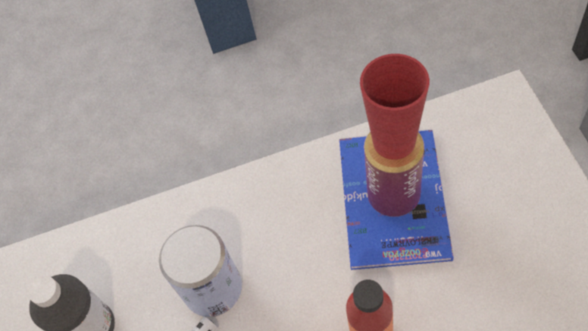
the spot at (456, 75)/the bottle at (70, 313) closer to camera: The bottle at (70, 313)
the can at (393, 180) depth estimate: 79.8cm
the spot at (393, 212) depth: 87.1cm
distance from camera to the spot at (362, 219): 88.9cm
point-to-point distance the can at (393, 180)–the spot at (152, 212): 33.2cm
